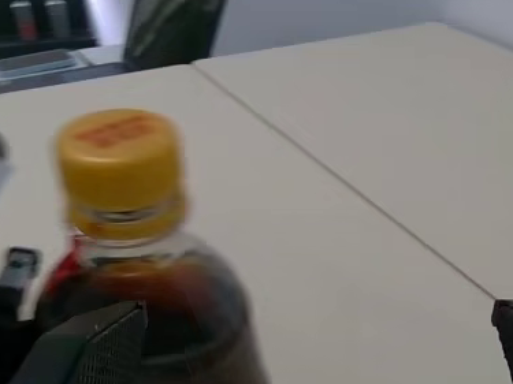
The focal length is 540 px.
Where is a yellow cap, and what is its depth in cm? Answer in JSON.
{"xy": [118, 156], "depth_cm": 11.9}
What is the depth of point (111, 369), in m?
0.083
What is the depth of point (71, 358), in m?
0.071
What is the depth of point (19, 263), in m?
0.196
